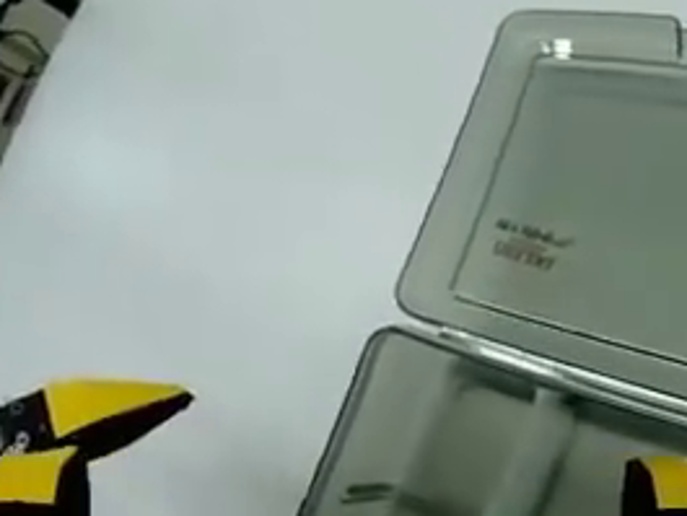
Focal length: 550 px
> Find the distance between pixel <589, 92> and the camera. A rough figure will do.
Close to 158mm.
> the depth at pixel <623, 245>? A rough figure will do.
Somewhere near 139mm.
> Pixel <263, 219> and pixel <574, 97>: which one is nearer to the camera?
Looks like pixel <574, 97>.
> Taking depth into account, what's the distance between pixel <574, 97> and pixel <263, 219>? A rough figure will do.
About 158mm apart.
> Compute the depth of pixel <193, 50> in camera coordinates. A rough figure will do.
It's roughly 364mm from the lens.
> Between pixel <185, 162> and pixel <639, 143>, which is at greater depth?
That's pixel <185, 162>.
